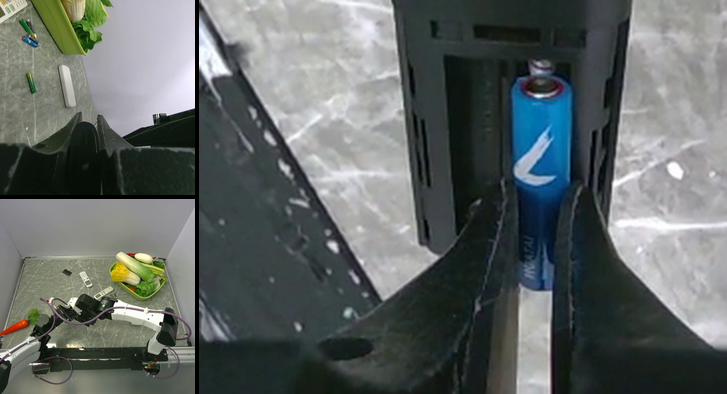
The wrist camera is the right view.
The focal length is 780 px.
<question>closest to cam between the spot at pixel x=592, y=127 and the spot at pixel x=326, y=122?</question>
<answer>spot at pixel x=592, y=127</answer>
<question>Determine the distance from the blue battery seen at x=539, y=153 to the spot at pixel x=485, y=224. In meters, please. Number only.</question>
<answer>0.021</answer>
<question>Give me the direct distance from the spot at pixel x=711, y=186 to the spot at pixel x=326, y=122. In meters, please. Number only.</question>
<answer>0.154</answer>
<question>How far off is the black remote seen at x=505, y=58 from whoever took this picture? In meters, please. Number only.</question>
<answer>0.129</answer>
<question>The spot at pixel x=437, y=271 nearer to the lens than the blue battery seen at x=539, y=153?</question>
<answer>Yes.</answer>
